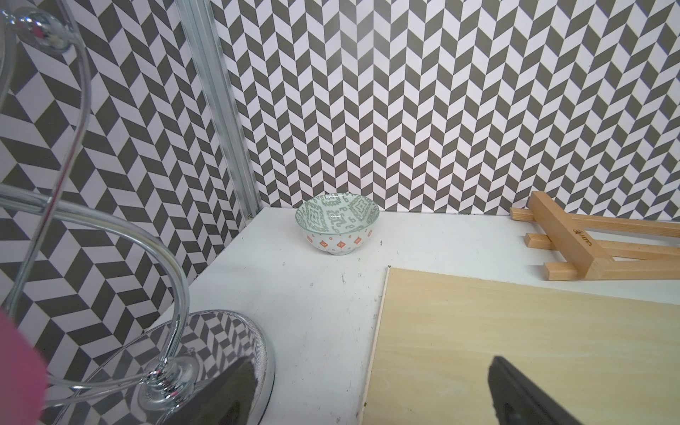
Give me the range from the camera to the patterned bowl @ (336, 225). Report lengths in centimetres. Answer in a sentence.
The patterned bowl @ (336, 225) sits 39.4 centimetres from the camera.
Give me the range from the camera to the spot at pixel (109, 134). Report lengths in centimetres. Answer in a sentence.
The spot at pixel (109, 134) sits 25.6 centimetres from the camera.
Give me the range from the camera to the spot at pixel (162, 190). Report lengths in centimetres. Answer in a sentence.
The spot at pixel (162, 190) sits 32.0 centimetres from the camera.
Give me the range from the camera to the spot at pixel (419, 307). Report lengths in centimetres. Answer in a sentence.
The spot at pixel (419, 307) sits 27.2 centimetres from the camera.
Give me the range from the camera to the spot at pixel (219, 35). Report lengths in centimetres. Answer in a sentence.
The spot at pixel (219, 35) sits 37.3 centimetres from the camera.
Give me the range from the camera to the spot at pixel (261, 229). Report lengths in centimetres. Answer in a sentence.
The spot at pixel (261, 229) sits 40.9 centimetres from the camera.
